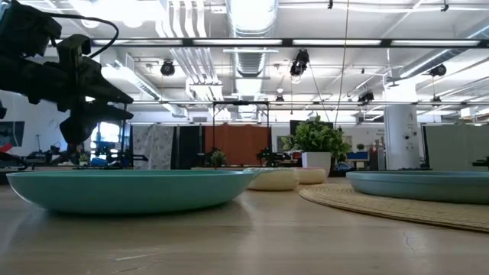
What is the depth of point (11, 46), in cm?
38.2
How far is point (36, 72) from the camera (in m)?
0.373
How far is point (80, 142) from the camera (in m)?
0.447
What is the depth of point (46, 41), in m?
0.401
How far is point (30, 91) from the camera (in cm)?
37.6
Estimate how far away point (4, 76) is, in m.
0.365
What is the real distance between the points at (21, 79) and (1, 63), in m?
0.033
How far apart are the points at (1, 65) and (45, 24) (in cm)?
8.8
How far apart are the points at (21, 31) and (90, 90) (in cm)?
13.4
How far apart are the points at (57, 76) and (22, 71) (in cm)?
4.5
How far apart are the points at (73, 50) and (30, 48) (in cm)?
12.2
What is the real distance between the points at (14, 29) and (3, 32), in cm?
1.8
